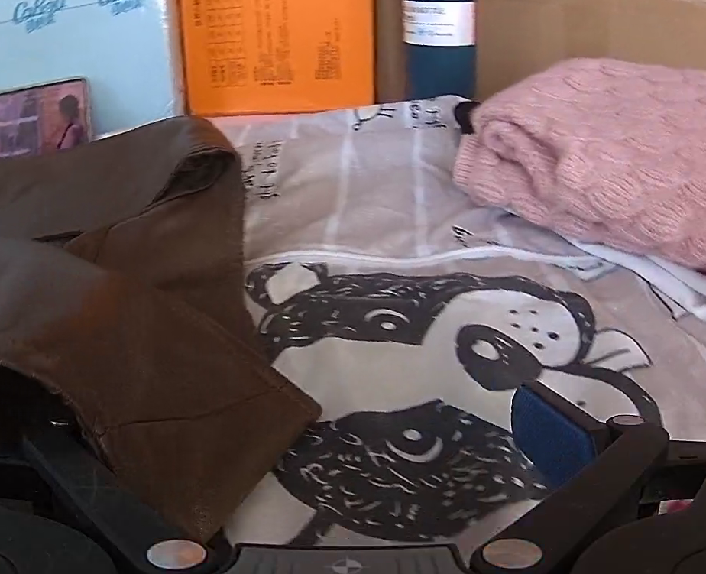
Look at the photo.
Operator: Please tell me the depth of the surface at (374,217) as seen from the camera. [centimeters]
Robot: 30.4 cm
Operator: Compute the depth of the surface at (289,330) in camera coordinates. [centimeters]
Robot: 22.2 cm
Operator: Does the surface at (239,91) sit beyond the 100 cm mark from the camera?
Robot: No
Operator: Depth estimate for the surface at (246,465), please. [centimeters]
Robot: 14.5 cm
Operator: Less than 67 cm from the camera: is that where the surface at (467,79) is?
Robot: Yes
